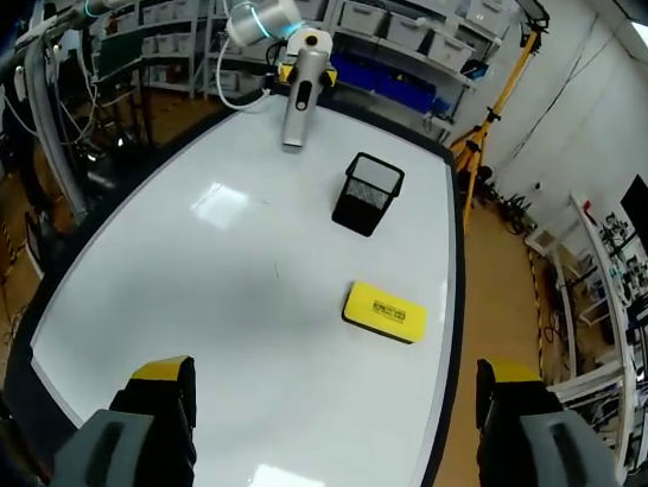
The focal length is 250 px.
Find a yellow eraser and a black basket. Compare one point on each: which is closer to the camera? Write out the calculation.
Yellow eraser: at (381, 312), depth ~ 30.3 cm
Black basket: at (360, 215), depth ~ 38.3 cm
Compare the depths: 30.3 < 38.3
Answer: yellow eraser
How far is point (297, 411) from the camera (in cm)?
23.6
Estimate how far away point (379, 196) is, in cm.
33.6
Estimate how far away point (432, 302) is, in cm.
36.4
